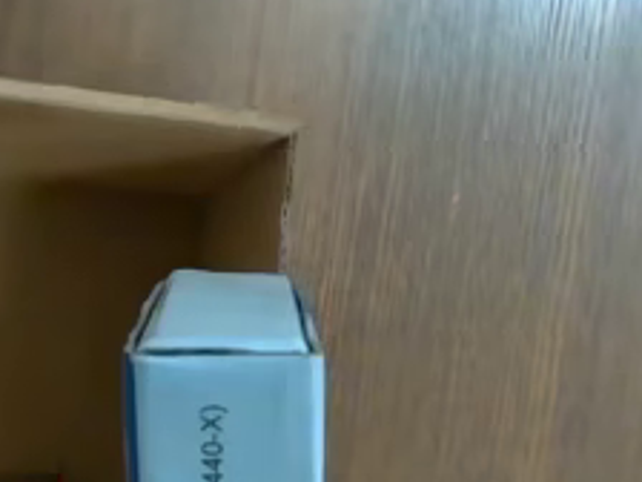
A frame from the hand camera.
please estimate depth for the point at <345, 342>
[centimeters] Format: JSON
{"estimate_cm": 26.4}

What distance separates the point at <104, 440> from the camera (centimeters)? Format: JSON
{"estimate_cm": 24.4}

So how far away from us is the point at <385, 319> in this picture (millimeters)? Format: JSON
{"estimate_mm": 268}

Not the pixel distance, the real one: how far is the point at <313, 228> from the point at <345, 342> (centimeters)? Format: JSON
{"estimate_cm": 3.4}

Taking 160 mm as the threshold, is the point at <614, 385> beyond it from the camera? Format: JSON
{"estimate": true}

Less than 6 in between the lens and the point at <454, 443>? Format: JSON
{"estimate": false}

